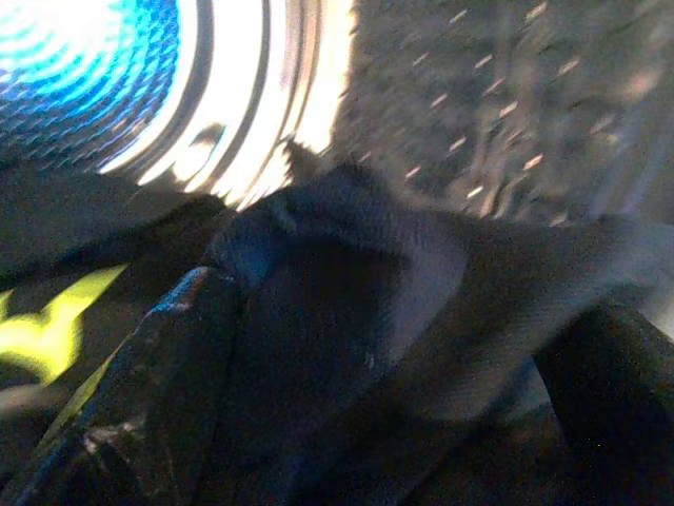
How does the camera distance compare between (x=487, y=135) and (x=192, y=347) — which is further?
(x=487, y=135)

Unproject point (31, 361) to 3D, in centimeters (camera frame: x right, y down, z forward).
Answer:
(-9.0, 3.2, 12.4)

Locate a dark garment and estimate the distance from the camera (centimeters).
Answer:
(347,263), 8.8 centimeters

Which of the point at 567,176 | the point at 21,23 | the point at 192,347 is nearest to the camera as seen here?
the point at 192,347

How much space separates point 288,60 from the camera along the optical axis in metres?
0.452

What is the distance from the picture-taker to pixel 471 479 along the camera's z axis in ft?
0.280

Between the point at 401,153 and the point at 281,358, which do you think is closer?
the point at 281,358

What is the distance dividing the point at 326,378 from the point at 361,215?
33 mm

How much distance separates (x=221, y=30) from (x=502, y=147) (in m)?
0.323

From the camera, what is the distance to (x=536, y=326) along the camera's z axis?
0.078m

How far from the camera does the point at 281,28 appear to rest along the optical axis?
44.4cm

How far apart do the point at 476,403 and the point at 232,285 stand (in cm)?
5.3

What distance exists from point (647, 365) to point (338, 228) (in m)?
0.058

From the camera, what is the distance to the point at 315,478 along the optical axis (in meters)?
0.085

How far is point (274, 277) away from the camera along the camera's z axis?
0.306 feet

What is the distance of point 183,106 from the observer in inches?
17.95

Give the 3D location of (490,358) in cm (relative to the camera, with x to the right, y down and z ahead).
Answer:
(2.8, 2.0, 8.0)

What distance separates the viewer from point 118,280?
146 millimetres

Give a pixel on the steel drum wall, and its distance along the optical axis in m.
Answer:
(212,94), 0.458 m
